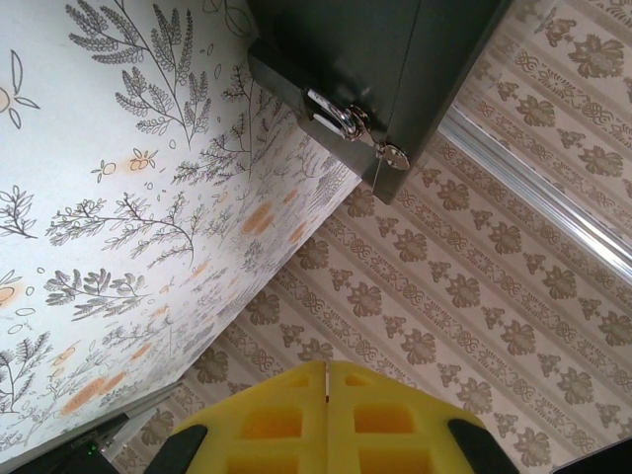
Q: How far from the camera would you say the spot at column 276, row 160 is? Reply in plain English.
A: The camera is 11.3 in from the spot at column 276, row 160.
Q: For this image, determine the depth of the spot at column 280, row 87. Reply in plain English.
A: The spot at column 280, row 87 sits about 6.2 in away.
Q: Next: the spot at column 550, row 333 or the spot at column 151, row 287, which is closer to the camera? Reply in plain English.
A: The spot at column 151, row 287 sits closer.
Q: If you measured straight from the spot at column 276, row 160 to the spot at column 68, row 226 with a ruler, what would you get? Reply in plain English.
A: Around 6.3 in, point to point.
Q: Not the pixel distance, the real one: how far is the spot at column 550, row 333 from the spot at column 105, row 63? Reply in plain English.
A: 33.3 in
